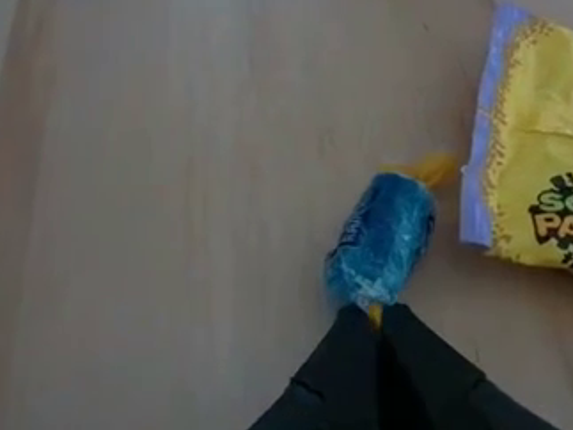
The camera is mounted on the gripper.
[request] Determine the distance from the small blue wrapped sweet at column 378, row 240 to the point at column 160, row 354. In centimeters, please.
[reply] approximately 4.7 centimeters
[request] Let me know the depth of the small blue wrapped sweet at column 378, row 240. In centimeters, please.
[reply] approximately 10.9 centimeters
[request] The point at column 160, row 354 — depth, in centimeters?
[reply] approximately 11.0 centimeters
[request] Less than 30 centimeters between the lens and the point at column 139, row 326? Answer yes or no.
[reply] yes
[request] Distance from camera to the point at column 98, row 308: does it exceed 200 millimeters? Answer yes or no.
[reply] no
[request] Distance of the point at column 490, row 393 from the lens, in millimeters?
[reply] approximately 69 millimeters
